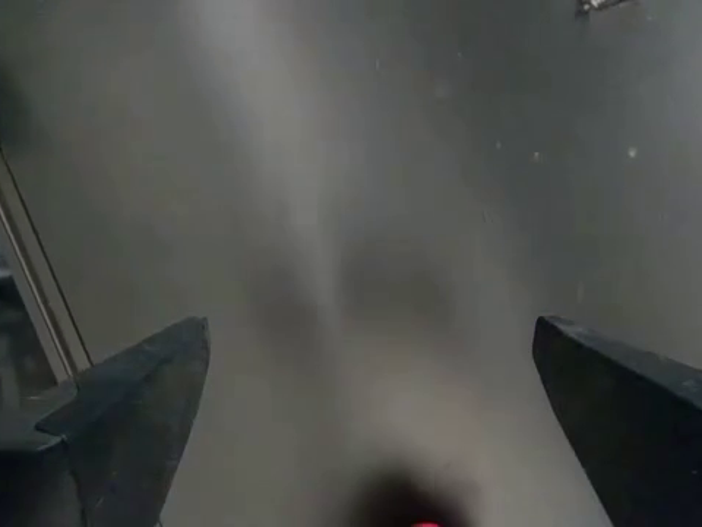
The range from the camera to the point at (x=610, y=403) is 3.3 inches.
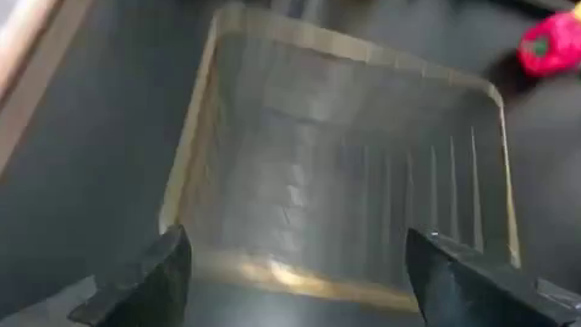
The range from the camera to the point at (x=269, y=142) is 17.6 inches.
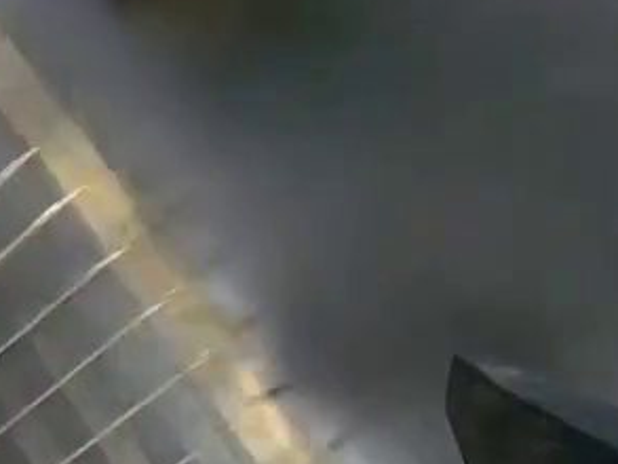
The range from the camera to the point at (x=110, y=433) is 9.6 inches.
